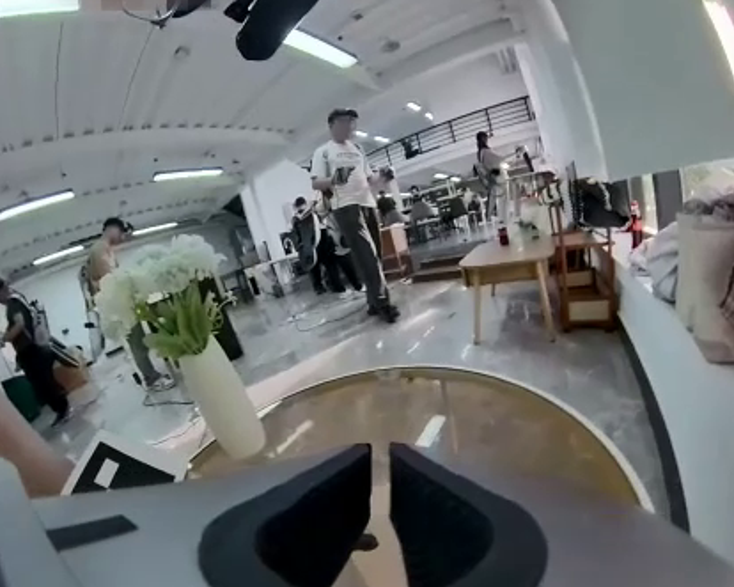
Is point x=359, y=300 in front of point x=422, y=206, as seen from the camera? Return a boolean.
true

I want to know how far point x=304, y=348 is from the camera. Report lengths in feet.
7.1

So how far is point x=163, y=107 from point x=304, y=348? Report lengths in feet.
10.6

